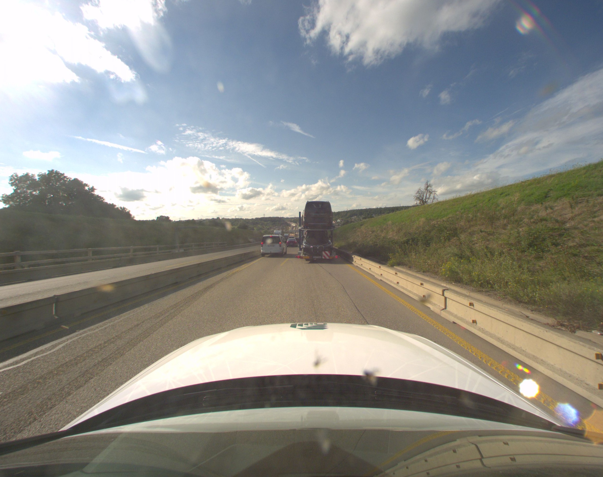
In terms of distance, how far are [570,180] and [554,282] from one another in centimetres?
1547

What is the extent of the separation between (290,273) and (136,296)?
5.27 meters

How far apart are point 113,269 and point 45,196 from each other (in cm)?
9120

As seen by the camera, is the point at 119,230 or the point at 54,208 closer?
the point at 119,230

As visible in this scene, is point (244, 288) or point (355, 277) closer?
point (244, 288)

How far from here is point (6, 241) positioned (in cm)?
3442

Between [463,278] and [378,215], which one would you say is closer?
[463,278]

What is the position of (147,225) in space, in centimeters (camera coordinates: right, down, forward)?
(-5365, -384, 7638)

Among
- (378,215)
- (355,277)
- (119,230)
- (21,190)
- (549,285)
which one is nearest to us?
(549,285)

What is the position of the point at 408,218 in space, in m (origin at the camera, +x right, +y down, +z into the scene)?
(14.65, -2.65, 32.24)

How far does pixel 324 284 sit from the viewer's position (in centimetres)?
722

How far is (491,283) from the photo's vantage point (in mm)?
6111

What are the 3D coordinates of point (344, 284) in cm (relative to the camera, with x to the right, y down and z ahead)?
(124, 150, 719)

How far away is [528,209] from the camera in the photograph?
44.7 ft

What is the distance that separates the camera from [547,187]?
15.1 metres

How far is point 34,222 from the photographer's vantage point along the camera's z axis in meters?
42.2

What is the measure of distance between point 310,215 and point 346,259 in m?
3.87

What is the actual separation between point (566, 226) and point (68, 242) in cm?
6566

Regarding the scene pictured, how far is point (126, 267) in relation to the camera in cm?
1308

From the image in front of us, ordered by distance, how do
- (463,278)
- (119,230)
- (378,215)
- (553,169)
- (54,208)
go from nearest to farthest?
(463,278) < (553,169) < (378,215) < (119,230) < (54,208)

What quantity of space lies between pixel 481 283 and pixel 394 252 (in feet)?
25.8

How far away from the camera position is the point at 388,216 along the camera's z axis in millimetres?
43028

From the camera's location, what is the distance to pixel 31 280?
31.0 ft
